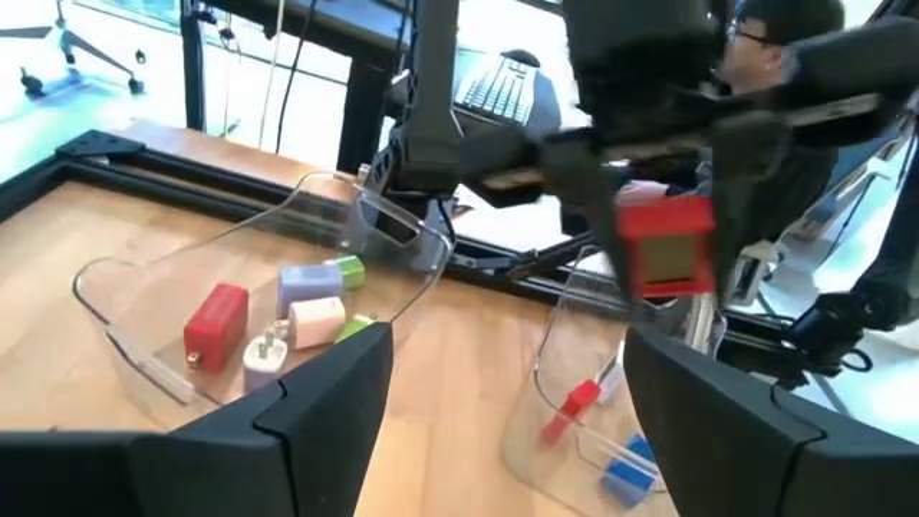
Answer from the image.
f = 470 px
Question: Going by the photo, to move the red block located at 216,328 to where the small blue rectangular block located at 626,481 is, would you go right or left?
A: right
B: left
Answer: A

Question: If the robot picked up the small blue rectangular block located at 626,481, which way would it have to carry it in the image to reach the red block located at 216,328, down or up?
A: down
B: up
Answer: B

